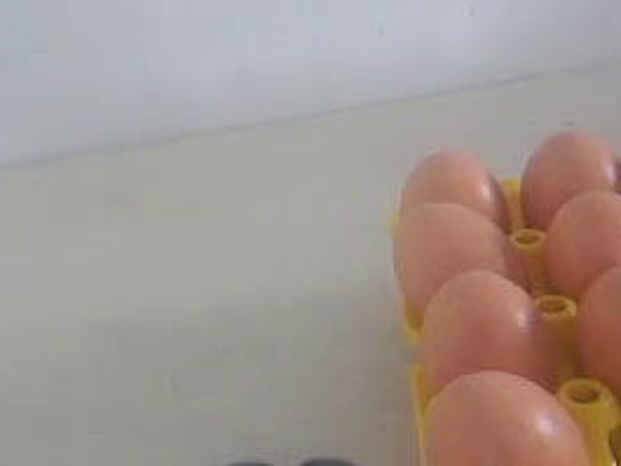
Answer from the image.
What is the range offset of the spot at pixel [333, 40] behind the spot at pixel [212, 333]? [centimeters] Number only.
12.5
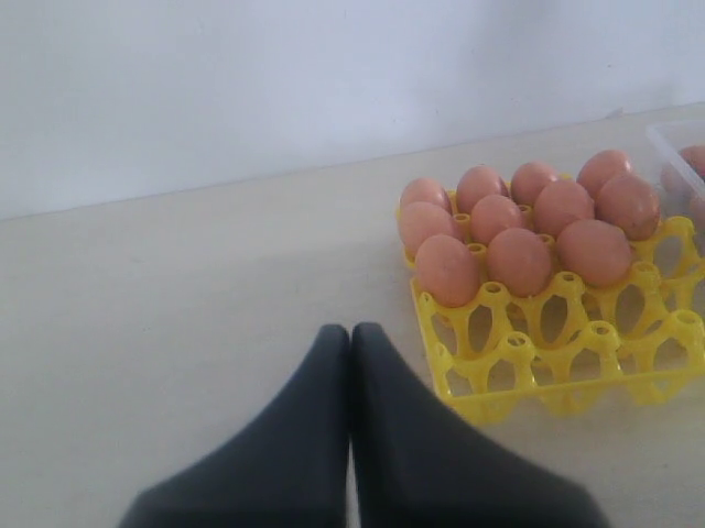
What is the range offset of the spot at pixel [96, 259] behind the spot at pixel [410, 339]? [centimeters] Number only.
17.4
